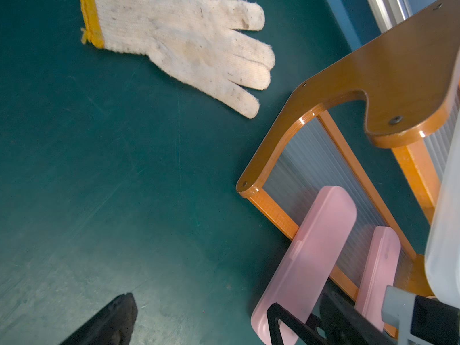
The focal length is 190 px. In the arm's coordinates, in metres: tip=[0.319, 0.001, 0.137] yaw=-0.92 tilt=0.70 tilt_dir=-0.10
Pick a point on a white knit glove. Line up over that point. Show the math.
White knit glove: at (195, 50)
Where the gripper would land: (170, 242)
Error right in the image ≈ 0.022 m
Error up in the image ≈ 0.188 m
Image right, in the arm's axes = (cos(yaw), sin(yaw)) = (cos(-0.92), sin(-0.92)) = (0.606, -0.796)
Image up, in the arm's axes = (-sin(yaw), cos(yaw)) = (0.796, 0.606)
Move = error right · image right + error up · image up = 0.022 · (0.606, -0.796) + 0.188 · (0.796, 0.606) = (0.163, 0.096) m
New position = tip + move = (0.319, 0.001) + (0.163, 0.096) = (0.482, 0.097) m
Length of the move = √(0.163² + 0.096²) = 0.189 m
Lined up to begin with (within 0.02 m)? 0.189 ≥ 0.02, so no
